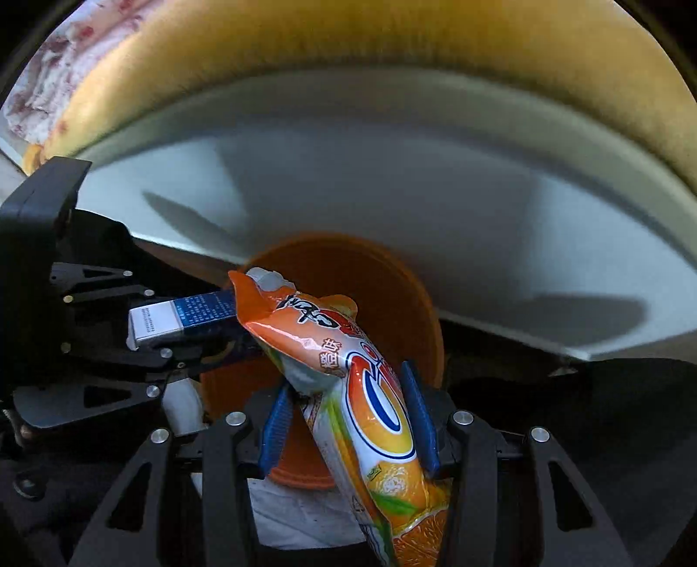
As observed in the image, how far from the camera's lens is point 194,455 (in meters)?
0.062

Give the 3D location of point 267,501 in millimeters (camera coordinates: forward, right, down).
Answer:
(198, -81, 193)

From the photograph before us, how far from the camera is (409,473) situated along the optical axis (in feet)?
0.243

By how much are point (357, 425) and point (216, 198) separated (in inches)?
9.92

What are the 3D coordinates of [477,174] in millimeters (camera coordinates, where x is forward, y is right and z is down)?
(116, 65, -66)

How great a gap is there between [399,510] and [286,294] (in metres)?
0.100

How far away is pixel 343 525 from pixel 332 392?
0.741 feet

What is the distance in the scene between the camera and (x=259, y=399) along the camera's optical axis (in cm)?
9.1

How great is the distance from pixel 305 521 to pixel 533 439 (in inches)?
9.42

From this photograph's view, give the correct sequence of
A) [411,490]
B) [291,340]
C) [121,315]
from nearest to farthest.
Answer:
[411,490] < [291,340] < [121,315]

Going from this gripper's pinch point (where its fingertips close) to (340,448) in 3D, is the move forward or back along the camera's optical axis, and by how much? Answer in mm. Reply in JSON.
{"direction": "back", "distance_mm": 45}

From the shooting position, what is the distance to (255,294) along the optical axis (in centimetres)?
10.8

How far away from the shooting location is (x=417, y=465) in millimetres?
76

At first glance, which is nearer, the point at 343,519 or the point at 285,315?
the point at 285,315

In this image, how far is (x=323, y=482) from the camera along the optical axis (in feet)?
0.659

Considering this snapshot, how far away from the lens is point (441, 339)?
20.8 centimetres

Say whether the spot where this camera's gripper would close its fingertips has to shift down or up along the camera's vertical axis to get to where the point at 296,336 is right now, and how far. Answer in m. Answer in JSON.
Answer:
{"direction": "up", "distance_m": 0.024}

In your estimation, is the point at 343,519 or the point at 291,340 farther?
the point at 343,519

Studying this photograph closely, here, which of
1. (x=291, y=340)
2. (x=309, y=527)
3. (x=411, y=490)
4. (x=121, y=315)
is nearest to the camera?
(x=411, y=490)

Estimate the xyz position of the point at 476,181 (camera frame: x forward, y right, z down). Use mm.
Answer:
(120, 67, -65)

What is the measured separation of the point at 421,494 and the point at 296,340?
2.82 inches

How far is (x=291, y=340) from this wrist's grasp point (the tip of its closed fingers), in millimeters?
46

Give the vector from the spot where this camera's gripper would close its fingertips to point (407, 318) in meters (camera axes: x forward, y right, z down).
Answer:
(0.122, 0.053, -0.022)

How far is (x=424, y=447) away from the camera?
7.6 centimetres

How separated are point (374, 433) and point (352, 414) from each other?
0.010 m

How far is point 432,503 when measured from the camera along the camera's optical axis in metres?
0.071

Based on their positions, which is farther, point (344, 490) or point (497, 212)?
point (497, 212)
